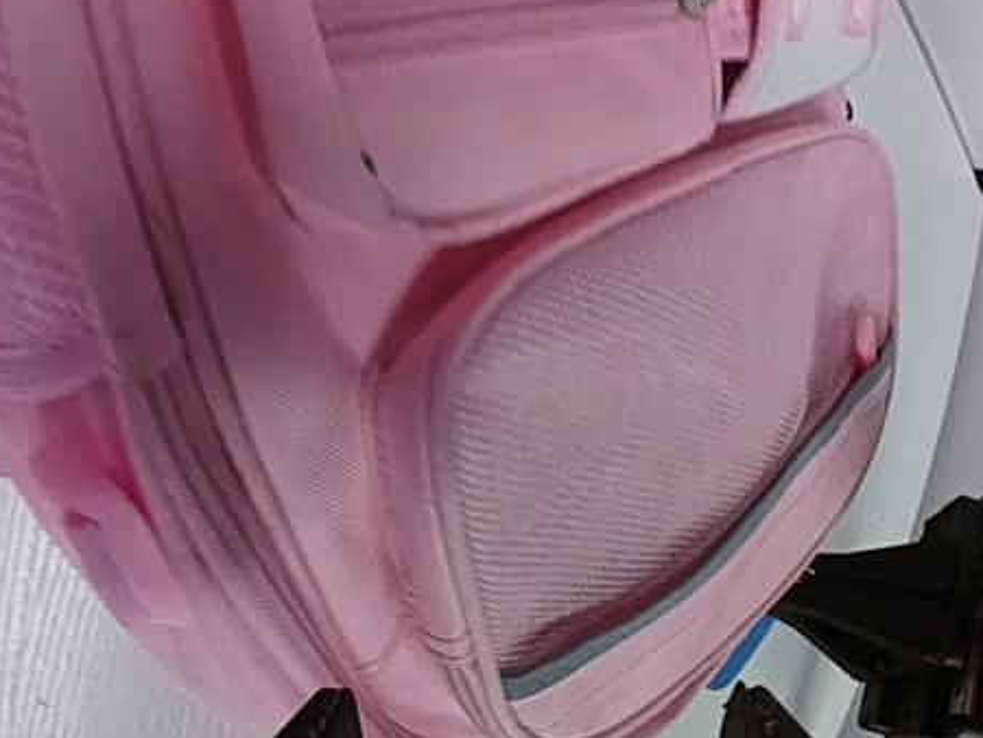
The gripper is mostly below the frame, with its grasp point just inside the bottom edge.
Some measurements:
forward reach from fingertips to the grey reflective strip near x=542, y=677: 45 mm
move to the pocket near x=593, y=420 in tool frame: right 8 mm, then up 6 mm, then forward 70 mm
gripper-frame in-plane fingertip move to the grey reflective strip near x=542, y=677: left 2 mm, then down 47 mm
